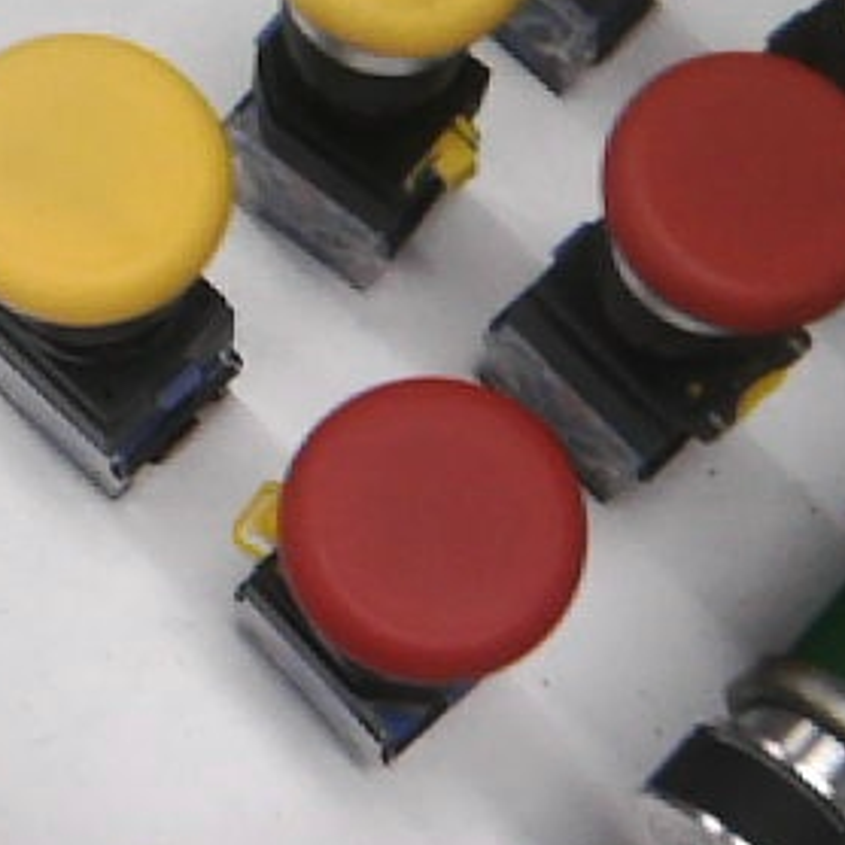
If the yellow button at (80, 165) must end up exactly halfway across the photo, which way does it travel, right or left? right
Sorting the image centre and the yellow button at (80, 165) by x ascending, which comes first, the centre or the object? the object
